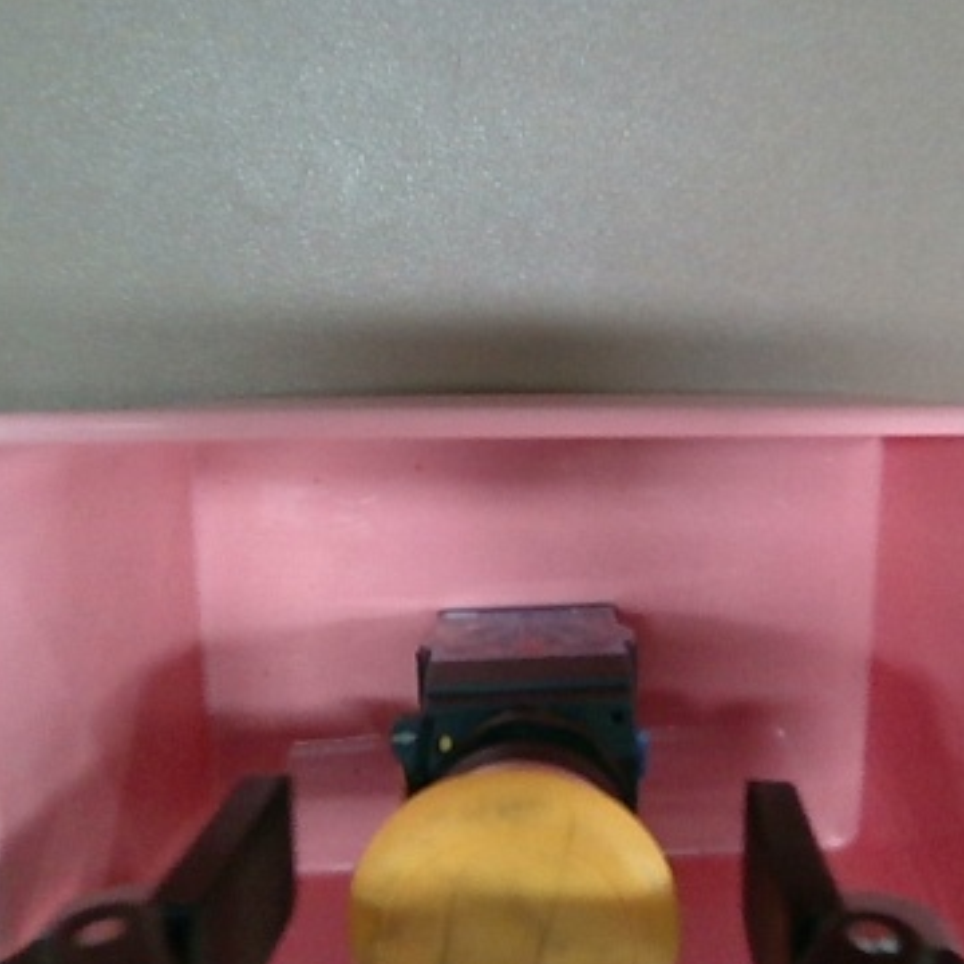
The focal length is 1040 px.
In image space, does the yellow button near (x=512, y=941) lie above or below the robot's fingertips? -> Below
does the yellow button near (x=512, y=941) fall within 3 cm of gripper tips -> Nope
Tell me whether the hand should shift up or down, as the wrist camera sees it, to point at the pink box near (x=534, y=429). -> Up
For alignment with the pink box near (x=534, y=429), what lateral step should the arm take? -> 0.3 cm to the right
